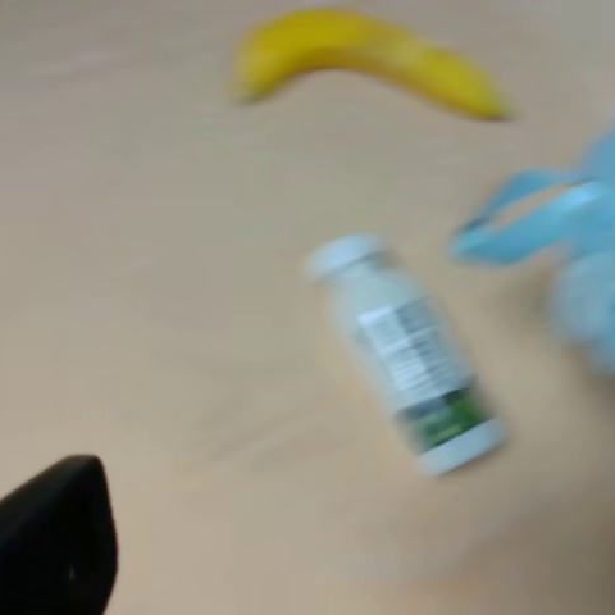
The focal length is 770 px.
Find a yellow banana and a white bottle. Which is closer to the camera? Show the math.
Yellow banana: at (370, 58), depth ≈ 52.4 cm
White bottle: at (410, 363), depth ≈ 42.8 cm
Compare the depths: 42.8 < 52.4
Closer: white bottle
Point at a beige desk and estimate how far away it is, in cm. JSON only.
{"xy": [154, 322], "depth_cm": 43.9}
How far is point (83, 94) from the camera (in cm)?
47.5
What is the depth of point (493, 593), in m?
0.454
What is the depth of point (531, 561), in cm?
46.1
